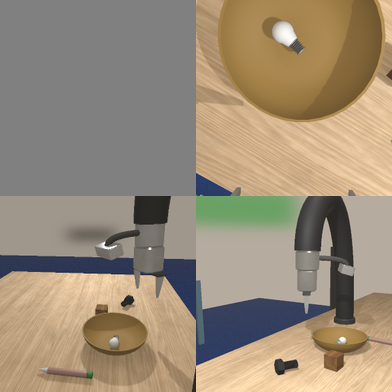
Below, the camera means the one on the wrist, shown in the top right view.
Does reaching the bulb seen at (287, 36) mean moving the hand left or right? Left.
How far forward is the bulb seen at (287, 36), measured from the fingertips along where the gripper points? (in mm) Roughly 94 millimeters.
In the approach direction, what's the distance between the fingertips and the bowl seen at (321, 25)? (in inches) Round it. Roughly 4 inches.
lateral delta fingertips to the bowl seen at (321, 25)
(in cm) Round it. Right: 3 centimeters.
